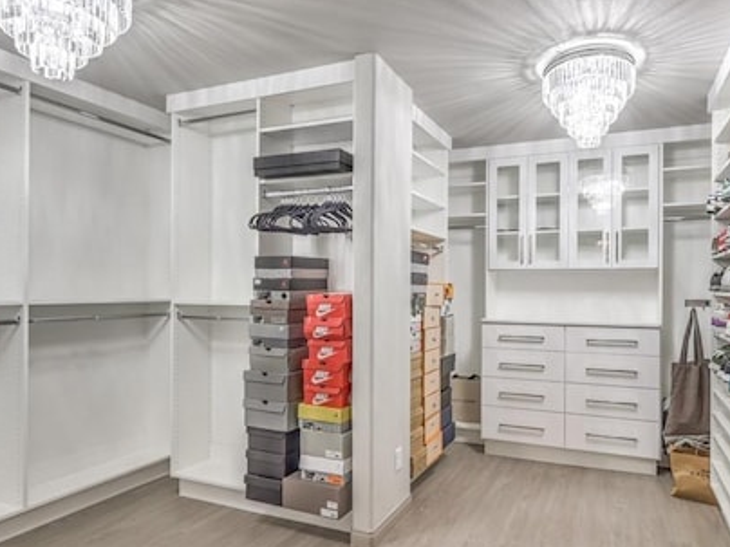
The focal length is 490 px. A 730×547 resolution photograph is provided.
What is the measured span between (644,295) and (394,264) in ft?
7.29

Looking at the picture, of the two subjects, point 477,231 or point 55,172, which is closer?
point 55,172

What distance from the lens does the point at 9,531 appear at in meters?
2.71

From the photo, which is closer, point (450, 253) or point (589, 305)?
point (589, 305)

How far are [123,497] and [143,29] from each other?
264 cm

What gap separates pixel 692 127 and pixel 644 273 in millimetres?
1093

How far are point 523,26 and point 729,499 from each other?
2.56 meters

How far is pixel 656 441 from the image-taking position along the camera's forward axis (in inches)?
119

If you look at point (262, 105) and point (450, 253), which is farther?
point (450, 253)

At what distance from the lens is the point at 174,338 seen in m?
3.19

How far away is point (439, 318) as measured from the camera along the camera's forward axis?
3400mm

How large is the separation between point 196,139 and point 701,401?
3765 millimetres

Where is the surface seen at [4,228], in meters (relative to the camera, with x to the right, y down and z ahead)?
(-1.85, -0.22, 2.93)

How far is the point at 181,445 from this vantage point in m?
3.17

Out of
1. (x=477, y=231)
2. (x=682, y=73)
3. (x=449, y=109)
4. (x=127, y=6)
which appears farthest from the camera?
(x=477, y=231)

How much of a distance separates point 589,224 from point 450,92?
58.4 inches

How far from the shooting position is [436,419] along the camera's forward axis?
3.28m

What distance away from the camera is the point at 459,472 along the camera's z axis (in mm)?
3335

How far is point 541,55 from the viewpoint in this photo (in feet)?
8.06

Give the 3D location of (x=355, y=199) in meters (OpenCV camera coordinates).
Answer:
(-0.03, -0.36, 2.52)

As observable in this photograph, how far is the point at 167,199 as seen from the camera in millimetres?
3852

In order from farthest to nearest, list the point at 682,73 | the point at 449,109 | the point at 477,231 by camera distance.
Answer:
the point at 477,231
the point at 449,109
the point at 682,73

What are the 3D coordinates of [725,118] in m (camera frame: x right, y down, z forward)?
(2.07, -0.89, 2.60)
